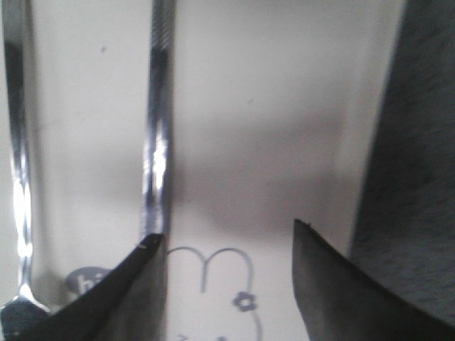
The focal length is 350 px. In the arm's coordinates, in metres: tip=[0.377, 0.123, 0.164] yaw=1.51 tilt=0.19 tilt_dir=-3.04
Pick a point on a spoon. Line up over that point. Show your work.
Spoon: pixel (23, 312)
Where the gripper would land: (236, 215)
Error right in the picture ~ -0.093 m
Error up in the picture ~ -0.038 m
Picture right, in the arm's axes = (cos(yaw), sin(yaw)) = (cos(1.51), sin(1.51)) = (0.061, 0.998)
Picture up, in the arm's axes = (-sin(yaw), cos(yaw)) = (-0.998, 0.061)
Move = error right * picture right + error up * picture up = -0.093 * (0.061, 0.998) + (-0.038) * (-0.998, 0.061) = (0.032, -0.095) m
Goal = tip + move = (0.377, 0.123) + (0.032, -0.095) = (0.409, 0.028) m
Distance to move = sqrt(0.032**2 + (-0.095)**2) = 0.100 m
Lined up to begin with (within 0.02 m)? 0.100 >= 0.02, so no
